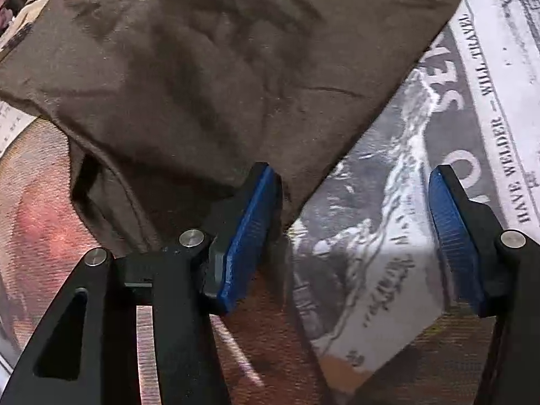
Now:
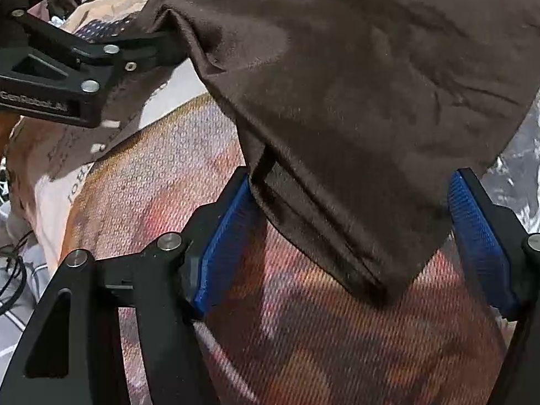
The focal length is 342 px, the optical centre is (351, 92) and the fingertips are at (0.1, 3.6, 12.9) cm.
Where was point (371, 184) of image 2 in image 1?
[181, 200]
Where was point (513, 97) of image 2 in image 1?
[363, 91]
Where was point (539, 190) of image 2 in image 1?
[385, 201]
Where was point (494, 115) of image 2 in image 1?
[336, 115]
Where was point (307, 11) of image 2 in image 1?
[161, 12]
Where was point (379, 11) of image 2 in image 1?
[236, 3]
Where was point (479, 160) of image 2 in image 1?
[306, 164]
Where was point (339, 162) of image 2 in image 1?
[151, 177]
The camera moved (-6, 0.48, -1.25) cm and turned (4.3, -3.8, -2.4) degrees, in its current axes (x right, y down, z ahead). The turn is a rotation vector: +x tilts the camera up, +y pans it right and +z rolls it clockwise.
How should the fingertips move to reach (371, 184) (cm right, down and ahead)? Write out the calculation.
Same point in image 1: (181, 200)
Lens distortion: too large to triangulate
Estimated depth ≈ 10.9 cm
Right of the camera = (x - centre x) · depth / focal length = (371 - 351) · 10.9 / 342 = 0.6 cm
Down from the camera = (y - centre y) · depth / focal length = (184 - 92) · 10.9 / 342 = 2.9 cm
From the fingertips = (right, down, depth) - fingertips = (0.6, 2.9, 10.9) - (0.1, 3.6, 12.9) = (0.5, -0.7, -2.0) cm
Between the fingers? maybe
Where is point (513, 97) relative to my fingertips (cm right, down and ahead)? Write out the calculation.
Same point in image 1: (363, 91)
Lens distortion: too large to triangulate
Estimated depth ≈ 14.5 cm
Right of the camera ≈ 7.5 cm
Down from the camera ≈ 0.2 cm
From the fingertips = (right, down, depth) - fingertips = (7.5, 0.2, 14.5) - (0.1, 3.6, 12.9) = (7.4, -3.4, 1.6) cm
Between the fingers? no
